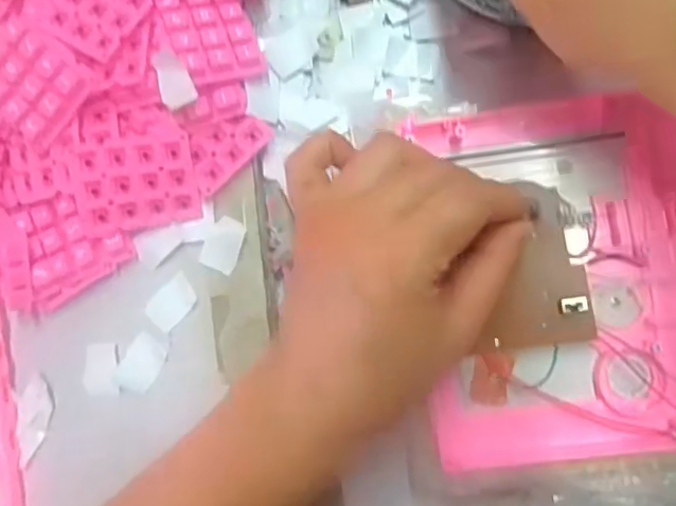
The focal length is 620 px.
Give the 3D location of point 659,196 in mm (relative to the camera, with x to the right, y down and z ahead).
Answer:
(153, -27, 283)

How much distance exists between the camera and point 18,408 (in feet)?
1.21

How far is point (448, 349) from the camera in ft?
0.80

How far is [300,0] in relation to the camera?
345 millimetres

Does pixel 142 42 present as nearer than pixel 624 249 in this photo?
No

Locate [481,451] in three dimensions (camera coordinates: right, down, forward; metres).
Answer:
(0.068, 0.091, 0.299)

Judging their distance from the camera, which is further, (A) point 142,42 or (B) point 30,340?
(B) point 30,340

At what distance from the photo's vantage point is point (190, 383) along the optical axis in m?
0.35

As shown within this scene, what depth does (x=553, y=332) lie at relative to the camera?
28.8 cm

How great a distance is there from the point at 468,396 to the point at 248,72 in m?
0.20

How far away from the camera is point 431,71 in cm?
33.6

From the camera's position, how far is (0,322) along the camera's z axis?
357 mm

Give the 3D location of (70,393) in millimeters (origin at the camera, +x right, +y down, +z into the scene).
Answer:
(-144, 74, 362)

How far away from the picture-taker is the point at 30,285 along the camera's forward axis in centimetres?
34.8

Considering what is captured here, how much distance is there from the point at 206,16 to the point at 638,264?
25.4 centimetres

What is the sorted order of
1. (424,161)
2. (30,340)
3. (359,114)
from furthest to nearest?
(30,340) > (359,114) > (424,161)

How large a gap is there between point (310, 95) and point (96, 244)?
5.50 inches

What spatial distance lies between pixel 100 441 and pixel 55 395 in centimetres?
3.8

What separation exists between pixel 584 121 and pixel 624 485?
16.6cm

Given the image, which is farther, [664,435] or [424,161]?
[664,435]

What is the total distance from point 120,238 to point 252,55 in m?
0.12

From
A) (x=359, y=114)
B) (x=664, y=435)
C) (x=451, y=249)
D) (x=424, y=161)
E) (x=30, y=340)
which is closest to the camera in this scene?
(x=451, y=249)

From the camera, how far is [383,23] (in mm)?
335
